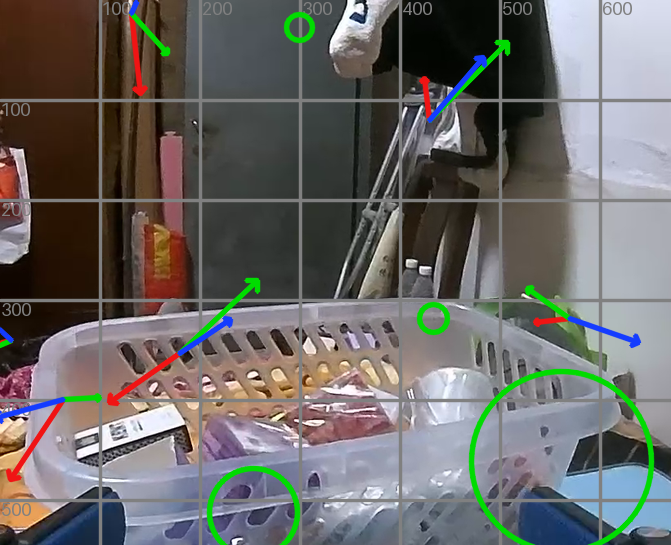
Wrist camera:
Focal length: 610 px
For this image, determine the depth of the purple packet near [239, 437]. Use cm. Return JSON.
{"value_cm": 25.0}
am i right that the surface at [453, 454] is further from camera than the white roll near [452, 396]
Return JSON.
{"value": false}
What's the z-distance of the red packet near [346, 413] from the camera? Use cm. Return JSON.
{"value_cm": 30.6}
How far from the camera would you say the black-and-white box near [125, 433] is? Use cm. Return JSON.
{"value_cm": 27.2}
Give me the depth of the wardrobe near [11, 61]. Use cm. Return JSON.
{"value_cm": 194.7}
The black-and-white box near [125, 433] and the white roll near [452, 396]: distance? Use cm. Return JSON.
{"value_cm": 16.5}
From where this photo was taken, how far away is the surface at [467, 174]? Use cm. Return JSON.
{"value_cm": 142.8}
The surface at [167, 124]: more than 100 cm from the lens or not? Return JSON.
{"value": true}
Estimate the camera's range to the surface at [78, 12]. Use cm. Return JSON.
{"value_cm": 197.5}
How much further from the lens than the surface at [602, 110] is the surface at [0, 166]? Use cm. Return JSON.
{"value_cm": 88.1}
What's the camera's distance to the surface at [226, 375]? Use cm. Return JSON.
{"value_cm": 38.3}
